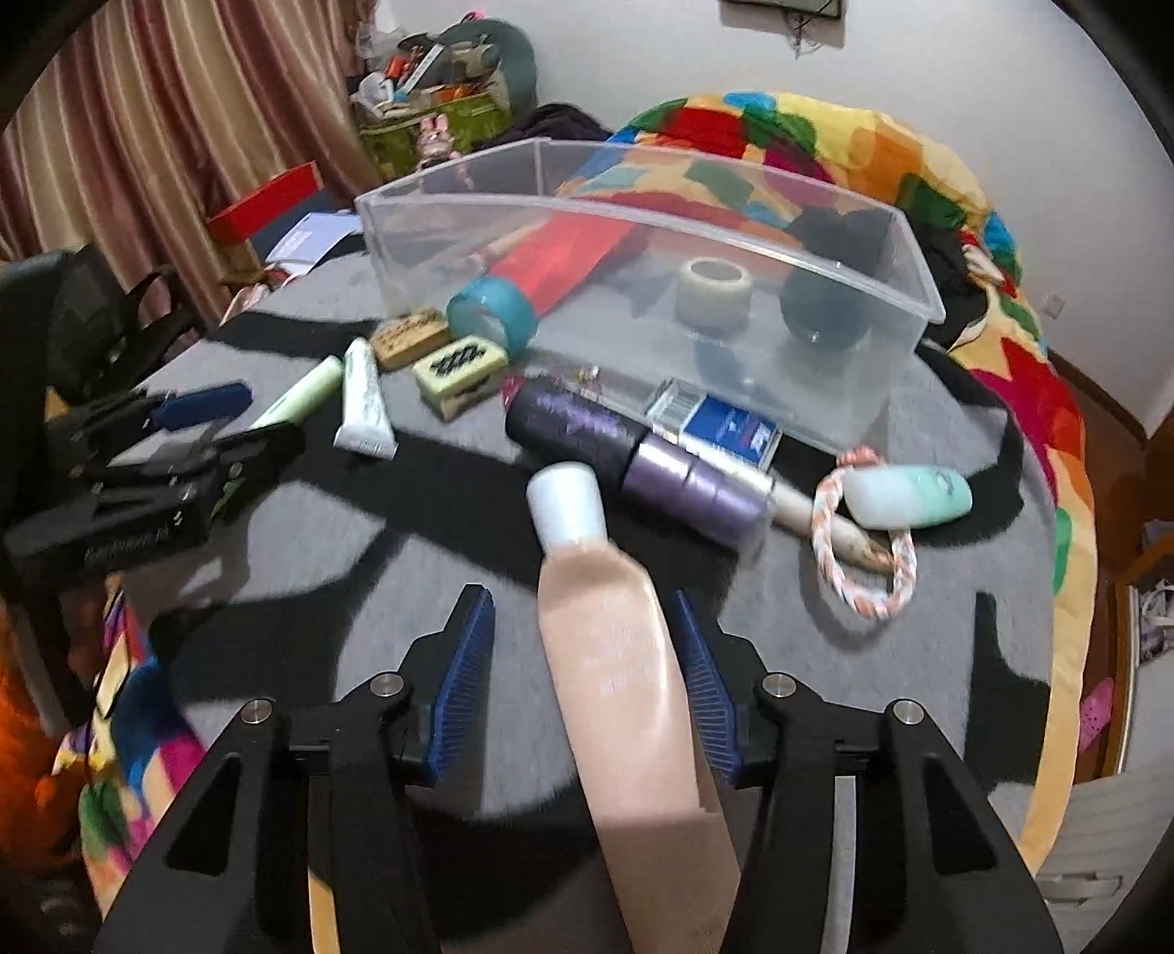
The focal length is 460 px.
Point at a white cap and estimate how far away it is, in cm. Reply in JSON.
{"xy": [564, 501], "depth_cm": 12.3}
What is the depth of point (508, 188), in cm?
26.2
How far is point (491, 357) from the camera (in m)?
0.175
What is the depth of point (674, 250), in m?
0.133
